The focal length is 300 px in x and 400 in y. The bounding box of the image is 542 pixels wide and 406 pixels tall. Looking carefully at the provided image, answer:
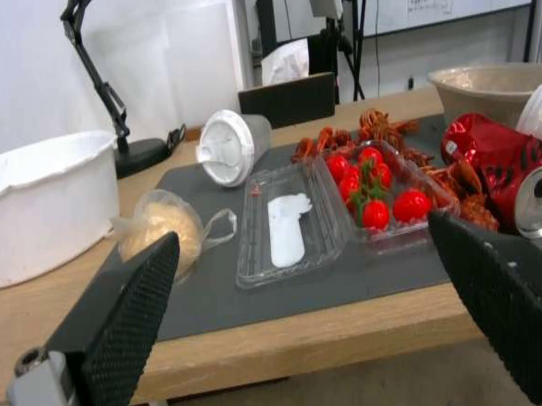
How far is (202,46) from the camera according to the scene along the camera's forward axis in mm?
743

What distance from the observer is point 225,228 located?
379mm

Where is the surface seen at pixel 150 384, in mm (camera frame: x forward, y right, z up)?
(229, -92, -104)

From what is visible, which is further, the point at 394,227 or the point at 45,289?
the point at 45,289

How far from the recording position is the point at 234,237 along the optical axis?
36.0cm

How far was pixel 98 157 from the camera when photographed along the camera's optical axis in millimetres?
393

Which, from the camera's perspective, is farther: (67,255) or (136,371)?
(67,255)

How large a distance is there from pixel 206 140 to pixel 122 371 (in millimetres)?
404

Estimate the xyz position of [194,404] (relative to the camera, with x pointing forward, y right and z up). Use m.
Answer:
(1.154, -0.295, -0.583)

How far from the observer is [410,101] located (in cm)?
73.2

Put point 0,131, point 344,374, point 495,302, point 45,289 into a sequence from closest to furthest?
point 495,302 → point 45,289 → point 0,131 → point 344,374

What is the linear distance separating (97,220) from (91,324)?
38.8cm

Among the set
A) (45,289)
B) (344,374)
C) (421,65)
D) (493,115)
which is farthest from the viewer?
(421,65)

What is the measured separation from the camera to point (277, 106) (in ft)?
2.385

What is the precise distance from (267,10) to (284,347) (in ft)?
2.733

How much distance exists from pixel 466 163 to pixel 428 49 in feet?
9.623

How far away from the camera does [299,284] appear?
0.274m

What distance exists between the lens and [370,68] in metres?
2.770

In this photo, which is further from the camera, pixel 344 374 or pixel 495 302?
pixel 344 374

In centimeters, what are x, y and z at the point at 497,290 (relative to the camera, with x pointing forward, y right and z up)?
(8.2, 6.3, -1.8)

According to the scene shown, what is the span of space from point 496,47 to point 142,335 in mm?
3656

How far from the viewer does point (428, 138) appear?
49.5 cm

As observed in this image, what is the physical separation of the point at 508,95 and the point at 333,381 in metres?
0.971
